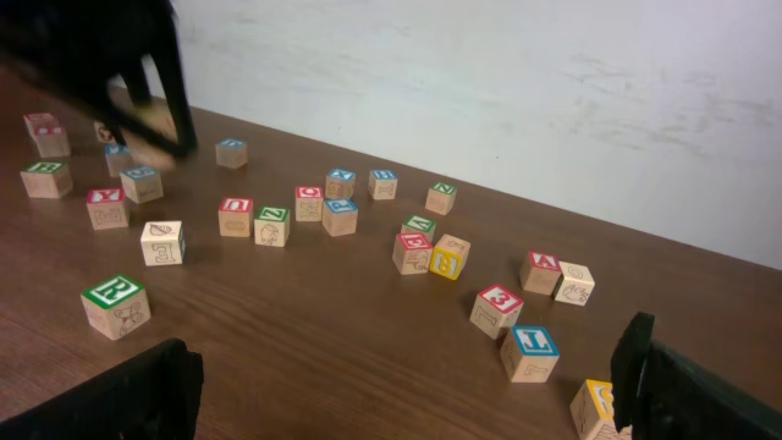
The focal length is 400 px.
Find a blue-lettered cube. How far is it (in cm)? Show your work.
Pixel: (340, 213)
Edges: (340, 198), (340, 235)
Size in the image = 235 - 198 = 37 px
Physical size ≈ 4.1 cm
Depth = focal length * physical size / size in the image = 400 * 4.1 / 37 = 44.3 cm
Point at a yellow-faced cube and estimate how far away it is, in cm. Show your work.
Pixel: (452, 249)
Edges: (442, 275), (456, 238)
Size in the image = sqrt((456 - 442)^2 + (275 - 238)^2) = 40 px
Physical size ≈ 4.2 cm
Depth = focal length * physical size / size in the image = 400 * 4.2 / 40 = 42.0 cm
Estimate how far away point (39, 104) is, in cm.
65.8
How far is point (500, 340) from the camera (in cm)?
34.2
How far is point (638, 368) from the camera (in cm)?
8.3
